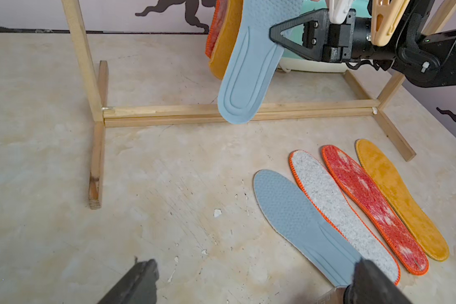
### Which would survive longer if the image were gradually cropped from the right: the orange clothespin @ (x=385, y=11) or the grey-blue foam insole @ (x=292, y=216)?
the grey-blue foam insole

### In a mirrored, selfie-style preview of this shot, which way from the grey-blue foam insole is the orange clothespin: right or left?
left

